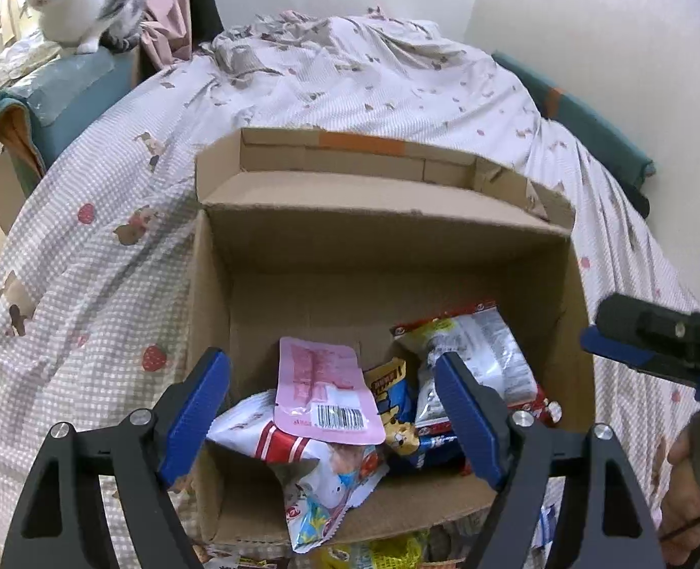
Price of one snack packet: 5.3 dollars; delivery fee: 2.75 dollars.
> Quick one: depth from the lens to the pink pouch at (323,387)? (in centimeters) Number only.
17.9
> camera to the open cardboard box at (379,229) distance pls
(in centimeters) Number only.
19.3
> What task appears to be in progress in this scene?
Packing or unpacking packaged snacks
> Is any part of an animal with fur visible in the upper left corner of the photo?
Yes, it is.
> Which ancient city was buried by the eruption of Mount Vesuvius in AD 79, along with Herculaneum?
Pompeii
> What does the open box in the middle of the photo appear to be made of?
The box appears to be made of brown cardboard.
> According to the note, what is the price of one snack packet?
5.3 dollars
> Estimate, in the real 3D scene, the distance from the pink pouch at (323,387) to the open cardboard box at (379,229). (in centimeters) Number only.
10.3
